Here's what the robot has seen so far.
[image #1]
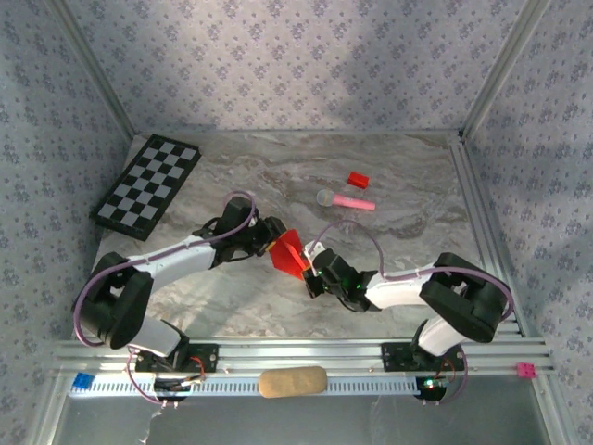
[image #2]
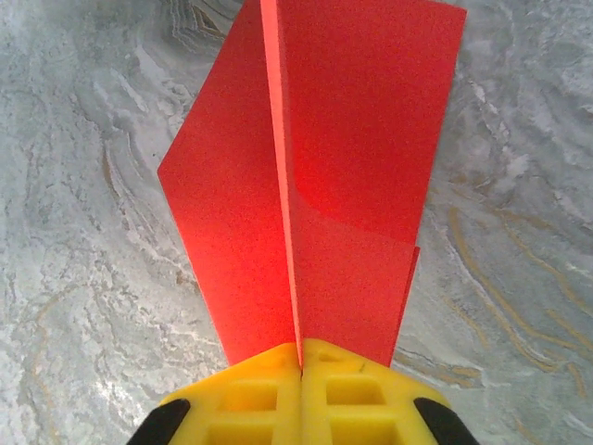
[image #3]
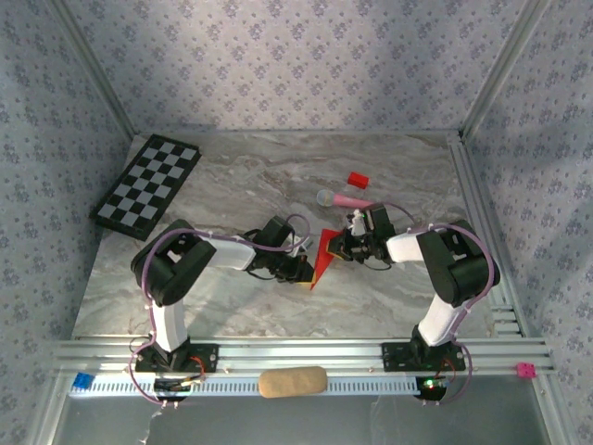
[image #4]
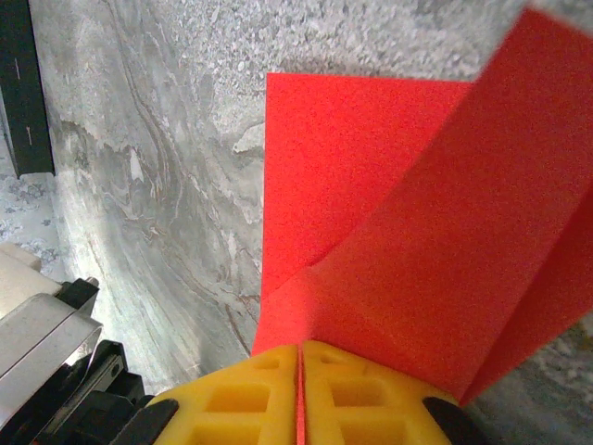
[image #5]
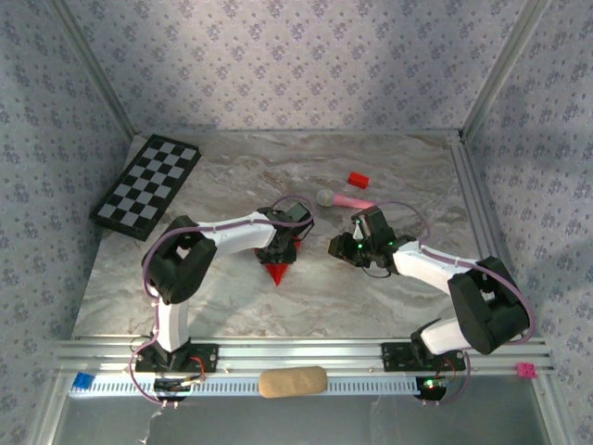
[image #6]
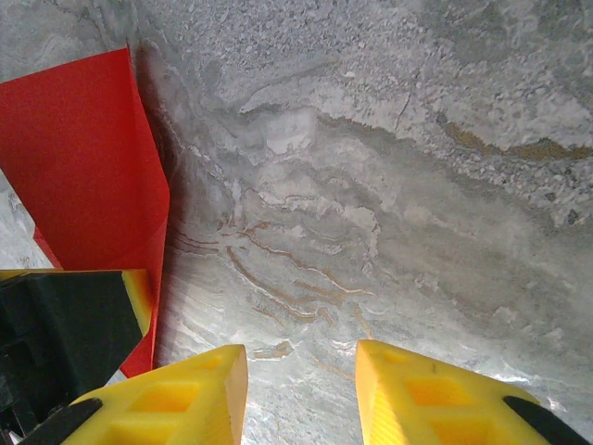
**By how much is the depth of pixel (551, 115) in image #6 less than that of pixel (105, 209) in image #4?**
19.3 cm.

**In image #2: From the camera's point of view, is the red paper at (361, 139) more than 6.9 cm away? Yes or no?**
Yes.

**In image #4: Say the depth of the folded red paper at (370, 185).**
7.1 cm.

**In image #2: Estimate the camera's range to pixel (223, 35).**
16.1 cm.

